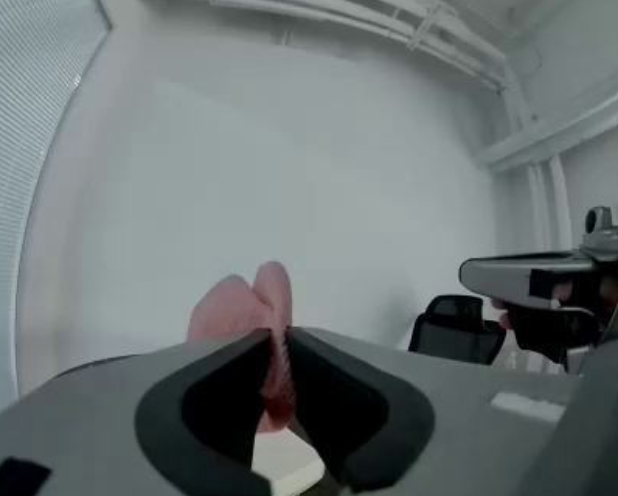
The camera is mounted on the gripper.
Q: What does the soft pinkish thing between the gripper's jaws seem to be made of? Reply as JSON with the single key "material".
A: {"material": "fabric"}
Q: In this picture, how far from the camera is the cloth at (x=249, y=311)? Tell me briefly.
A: Roughly 124 mm from the viewpoint.
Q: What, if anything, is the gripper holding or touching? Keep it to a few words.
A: A pinkish-red cloth
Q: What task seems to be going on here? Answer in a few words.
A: Picking up or moving a cloth
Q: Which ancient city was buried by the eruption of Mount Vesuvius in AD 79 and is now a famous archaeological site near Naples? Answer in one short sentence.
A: The city was Pompeii.
